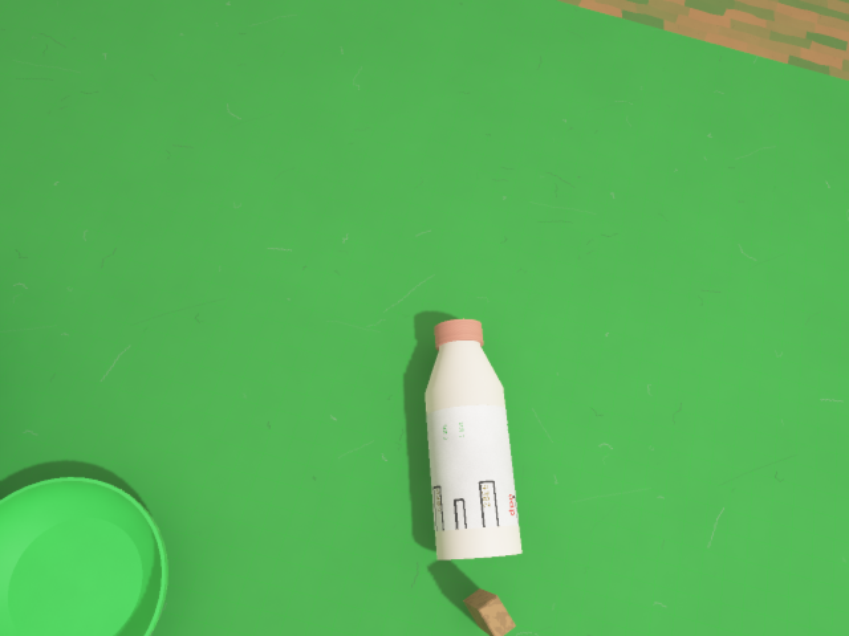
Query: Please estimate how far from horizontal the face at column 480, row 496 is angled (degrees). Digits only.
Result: 0
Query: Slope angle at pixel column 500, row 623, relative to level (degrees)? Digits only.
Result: 0
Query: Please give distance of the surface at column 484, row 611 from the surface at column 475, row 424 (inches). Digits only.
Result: 3.8
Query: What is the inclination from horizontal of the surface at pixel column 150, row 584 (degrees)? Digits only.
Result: 38
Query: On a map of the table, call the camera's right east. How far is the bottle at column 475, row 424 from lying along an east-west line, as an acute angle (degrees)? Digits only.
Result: 86
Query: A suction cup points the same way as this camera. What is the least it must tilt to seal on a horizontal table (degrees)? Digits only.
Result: 20
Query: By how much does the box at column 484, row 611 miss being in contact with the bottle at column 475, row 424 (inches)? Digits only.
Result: 0.7
